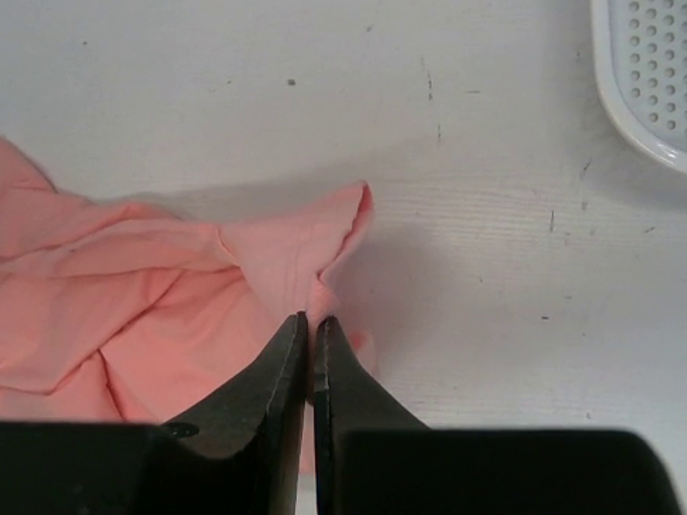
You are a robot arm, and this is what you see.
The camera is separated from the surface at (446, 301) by 416 millimetres.
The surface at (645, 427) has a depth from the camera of 379 millimetres.
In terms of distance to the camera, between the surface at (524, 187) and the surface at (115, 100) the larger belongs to the surface at (115, 100).
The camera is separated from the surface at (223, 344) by 434 millimetres.
